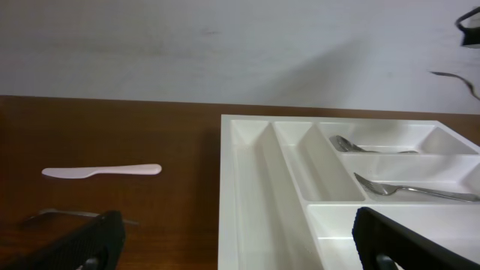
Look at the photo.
If the column index for the metal handle at (466,197) were accidentally copied from the metal spoon at (347,145), would it be too small or too large, with columns numbered left to right?
=> too small
If this shot were printed on clear film and looked at from the back, would the metal handle at (466,197) appear on the left or right of the metal spoon at (347,145)?
=> left
